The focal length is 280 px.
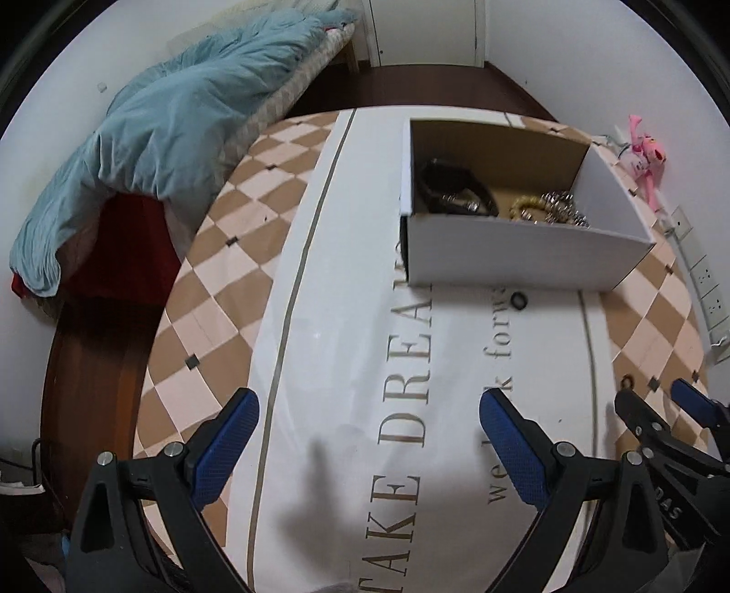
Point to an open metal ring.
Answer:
[628, 380]

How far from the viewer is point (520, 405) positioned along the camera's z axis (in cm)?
15.0

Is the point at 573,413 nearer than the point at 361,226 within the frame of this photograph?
Yes

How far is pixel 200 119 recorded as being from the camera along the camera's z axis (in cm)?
26.7

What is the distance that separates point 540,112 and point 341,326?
1.677 metres

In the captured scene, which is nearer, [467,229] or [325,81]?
[467,229]

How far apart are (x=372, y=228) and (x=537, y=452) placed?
20.1 cm

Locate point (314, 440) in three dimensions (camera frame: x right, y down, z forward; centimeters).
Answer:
(-3.2, 8.2, 15.9)

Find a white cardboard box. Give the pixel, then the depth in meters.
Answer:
(520, 260), 0.154 meters

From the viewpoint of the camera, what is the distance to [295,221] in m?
0.243

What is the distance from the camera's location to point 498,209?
8.55 inches

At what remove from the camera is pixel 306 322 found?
0.196 m

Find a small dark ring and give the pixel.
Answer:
[519,300]

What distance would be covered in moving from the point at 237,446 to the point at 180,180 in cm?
33.7

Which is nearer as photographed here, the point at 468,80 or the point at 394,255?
the point at 394,255

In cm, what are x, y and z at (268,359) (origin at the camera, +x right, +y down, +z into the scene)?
(-6.9, 3.5, 18.7)

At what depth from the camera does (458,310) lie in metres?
0.184

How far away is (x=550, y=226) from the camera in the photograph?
0.122 meters

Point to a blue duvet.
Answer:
(183, 101)

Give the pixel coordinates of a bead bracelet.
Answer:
(525, 210)

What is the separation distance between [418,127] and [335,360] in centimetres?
19.3

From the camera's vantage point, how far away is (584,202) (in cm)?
18.9

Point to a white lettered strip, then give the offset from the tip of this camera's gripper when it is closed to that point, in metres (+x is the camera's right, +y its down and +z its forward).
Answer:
(365, 319), offset (0.000, -0.028, 0.060)
